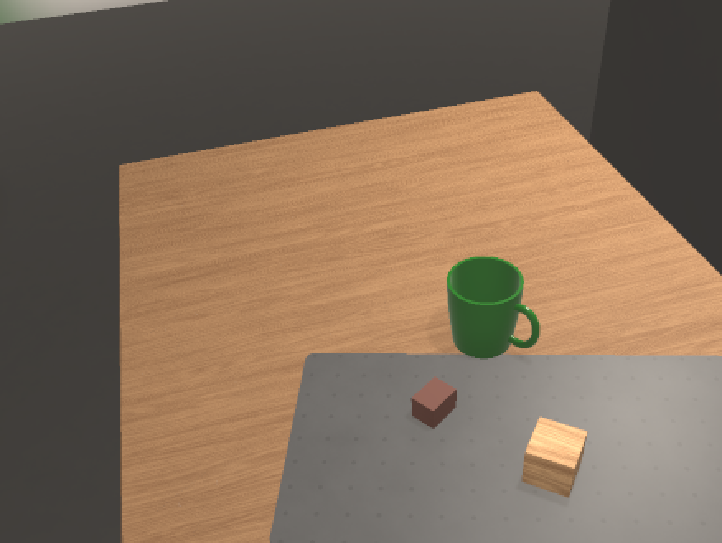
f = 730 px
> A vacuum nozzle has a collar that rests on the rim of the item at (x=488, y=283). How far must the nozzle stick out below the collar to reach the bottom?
90 mm
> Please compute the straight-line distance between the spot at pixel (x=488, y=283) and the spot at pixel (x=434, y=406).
199 mm
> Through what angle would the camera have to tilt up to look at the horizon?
39 deg
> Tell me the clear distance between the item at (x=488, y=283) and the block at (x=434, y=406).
73 mm
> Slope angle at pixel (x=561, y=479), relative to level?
90 deg
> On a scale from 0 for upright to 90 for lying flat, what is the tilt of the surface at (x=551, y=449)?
89 deg
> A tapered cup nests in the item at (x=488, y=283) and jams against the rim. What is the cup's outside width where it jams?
85 mm
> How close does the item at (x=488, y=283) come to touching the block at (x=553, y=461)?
122 mm
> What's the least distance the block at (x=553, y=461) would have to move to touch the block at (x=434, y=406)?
104 mm
